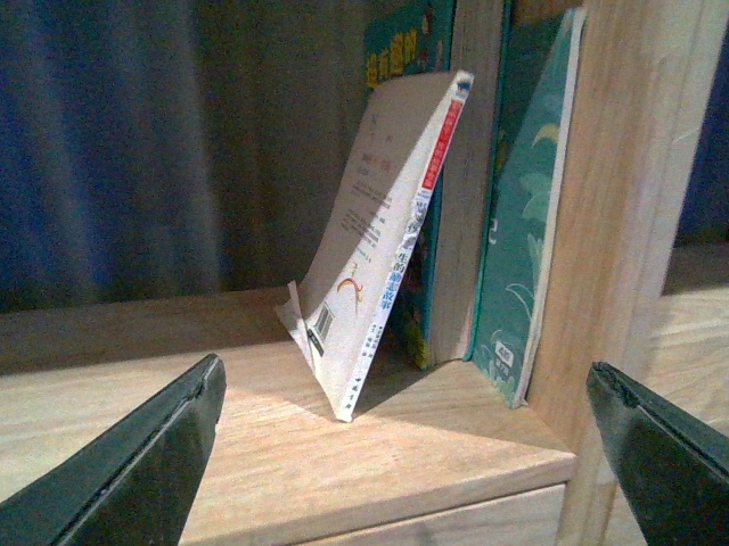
Ignoring sideways offset, the thin paperback is ahead of the fingertips along the gripper's axis by 151 millimetres.
To line up with the teal patterned cover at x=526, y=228, the gripper must shift right.
The thick book sits 209 millimetres from the gripper's fingertips.
By my estimate, the teal patterned cover is 259 millimetres from the camera.
